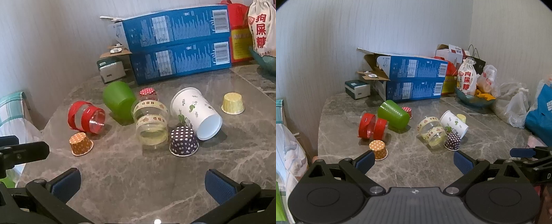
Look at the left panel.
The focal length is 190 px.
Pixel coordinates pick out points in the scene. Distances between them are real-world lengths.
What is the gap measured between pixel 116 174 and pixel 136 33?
37.7 centimetres

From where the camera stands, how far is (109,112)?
19.08 inches

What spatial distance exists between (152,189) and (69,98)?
20.13 inches

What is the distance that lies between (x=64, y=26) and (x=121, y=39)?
14.09 inches

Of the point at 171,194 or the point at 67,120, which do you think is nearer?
the point at 171,194

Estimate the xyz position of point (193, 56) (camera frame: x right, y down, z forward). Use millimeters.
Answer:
(160, -165, 541)

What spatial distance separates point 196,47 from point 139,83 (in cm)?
20.2

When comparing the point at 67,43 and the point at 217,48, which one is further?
the point at 67,43

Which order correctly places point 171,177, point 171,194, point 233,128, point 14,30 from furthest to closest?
point 14,30 > point 233,128 > point 171,177 > point 171,194

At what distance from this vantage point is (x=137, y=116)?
33.3 centimetres

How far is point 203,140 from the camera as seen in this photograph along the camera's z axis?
0.308 meters

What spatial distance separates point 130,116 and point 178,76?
241 millimetres

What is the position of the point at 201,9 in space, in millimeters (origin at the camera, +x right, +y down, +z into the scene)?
(173, -286, 472)

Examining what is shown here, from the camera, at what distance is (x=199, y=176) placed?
252 mm

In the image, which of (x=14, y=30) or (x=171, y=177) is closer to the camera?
(x=171, y=177)

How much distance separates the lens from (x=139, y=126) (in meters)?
0.311

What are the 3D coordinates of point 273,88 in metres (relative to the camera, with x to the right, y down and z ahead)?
(0.328, -0.062, 0.392)

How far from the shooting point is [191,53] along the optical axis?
536mm

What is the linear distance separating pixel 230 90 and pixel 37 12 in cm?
77.8

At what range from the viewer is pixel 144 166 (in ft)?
0.975

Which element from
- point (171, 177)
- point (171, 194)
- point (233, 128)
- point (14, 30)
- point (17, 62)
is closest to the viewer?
point (171, 194)

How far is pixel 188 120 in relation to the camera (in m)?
0.307

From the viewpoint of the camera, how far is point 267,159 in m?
0.235
